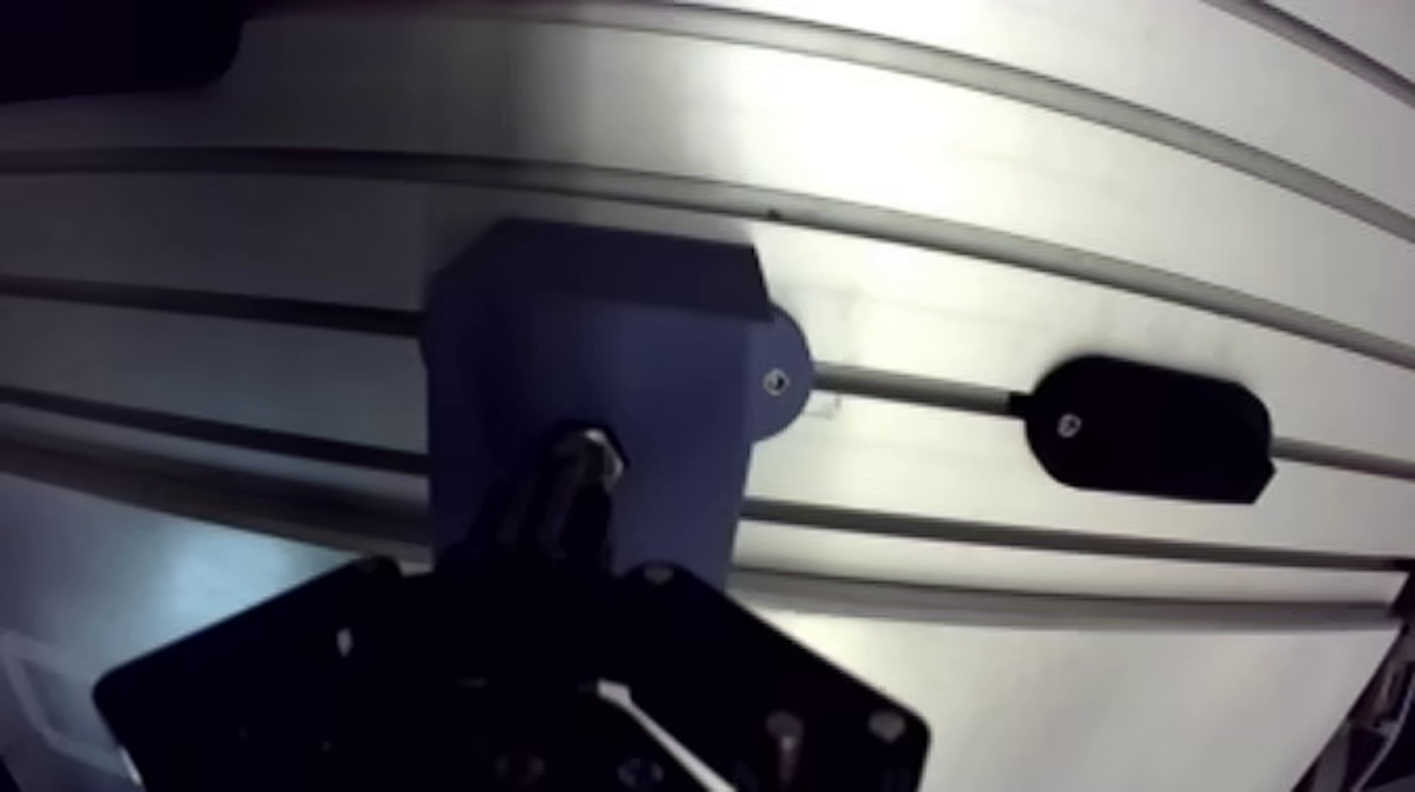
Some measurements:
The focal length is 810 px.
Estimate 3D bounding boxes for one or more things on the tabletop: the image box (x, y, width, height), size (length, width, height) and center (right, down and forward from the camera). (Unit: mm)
- black plastic part: [1015, 356, 259, 147]; [98, 40, 32]; [150, 11, 238] mm

